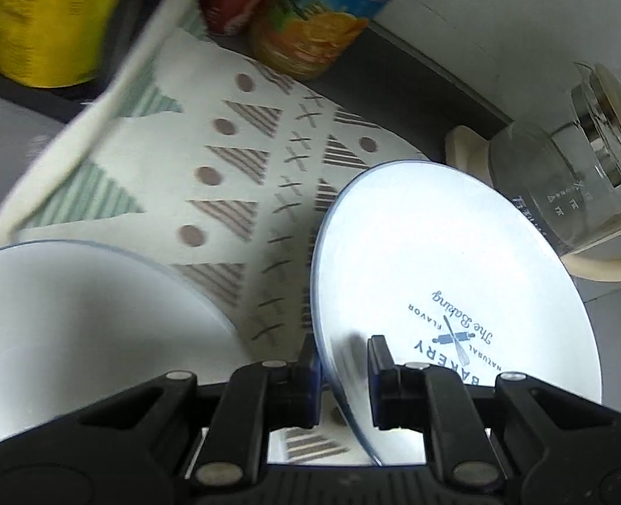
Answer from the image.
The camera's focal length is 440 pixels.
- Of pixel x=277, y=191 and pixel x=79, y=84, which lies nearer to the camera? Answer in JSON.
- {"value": "pixel x=79, y=84"}
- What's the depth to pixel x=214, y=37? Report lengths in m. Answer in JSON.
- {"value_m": 0.329}
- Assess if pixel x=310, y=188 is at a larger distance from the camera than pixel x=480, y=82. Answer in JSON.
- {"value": false}
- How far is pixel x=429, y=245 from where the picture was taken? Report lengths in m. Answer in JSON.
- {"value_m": 0.206}
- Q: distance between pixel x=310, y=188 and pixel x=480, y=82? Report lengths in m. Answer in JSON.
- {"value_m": 0.261}
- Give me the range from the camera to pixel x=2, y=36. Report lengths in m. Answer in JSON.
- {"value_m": 0.181}
